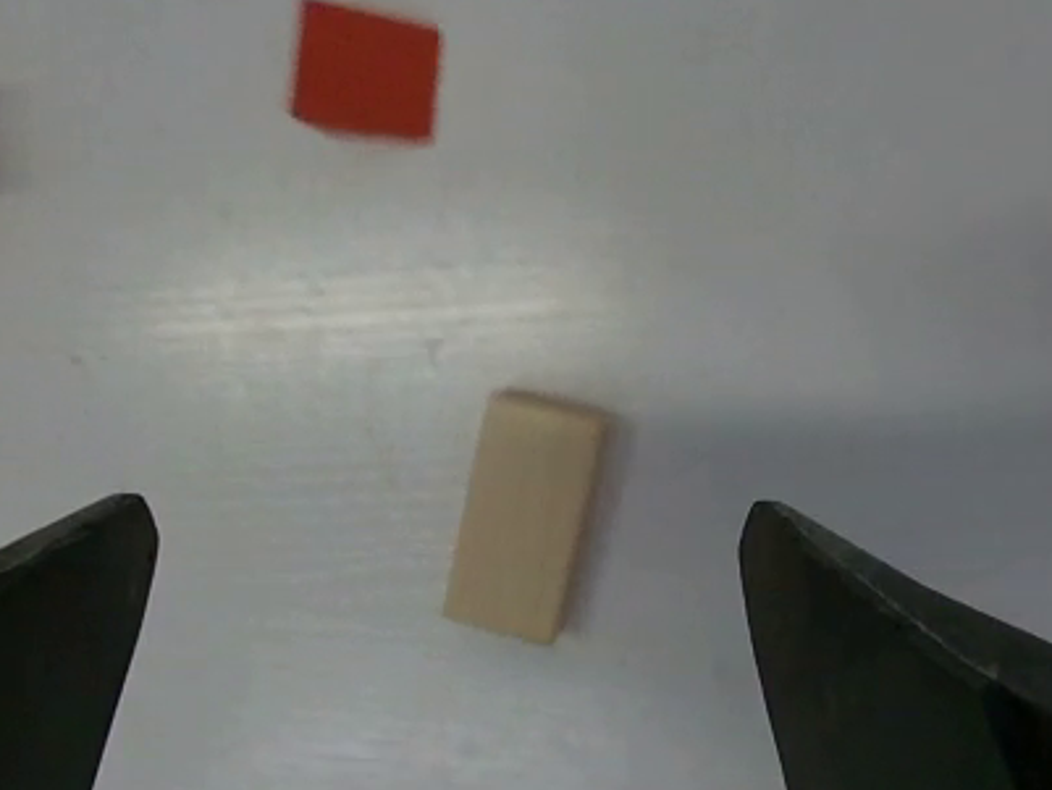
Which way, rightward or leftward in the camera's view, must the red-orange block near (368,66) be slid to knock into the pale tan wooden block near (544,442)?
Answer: Rightward.
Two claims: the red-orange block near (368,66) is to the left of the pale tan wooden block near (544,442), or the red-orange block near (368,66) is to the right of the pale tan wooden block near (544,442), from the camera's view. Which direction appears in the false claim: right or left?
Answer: Right.
